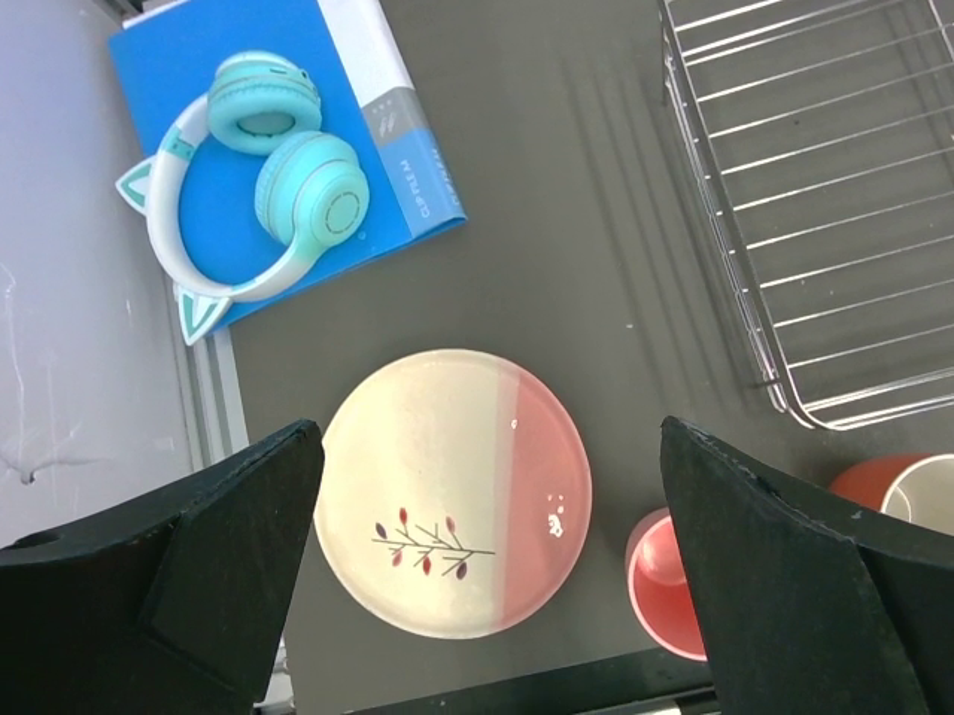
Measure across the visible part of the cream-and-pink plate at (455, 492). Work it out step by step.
True span ≈ 21.0 cm
Edge pixels: (436, 638), (474, 352)
Span in pixels = √((474 - 436)² + (638 - 352)²) = 289 px
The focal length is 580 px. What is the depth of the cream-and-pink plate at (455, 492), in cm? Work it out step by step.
Distance = focal length · true span / span in pixels = 580 · 21.0 / 289 = 42.1 cm
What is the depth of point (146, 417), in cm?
48.8
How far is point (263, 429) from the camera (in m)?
0.468
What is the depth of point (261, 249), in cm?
47.9
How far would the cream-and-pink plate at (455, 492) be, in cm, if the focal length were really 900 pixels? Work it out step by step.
Distance = focal length · true span / span in pixels = 900 · 21.0 / 289 = 65.4 cm
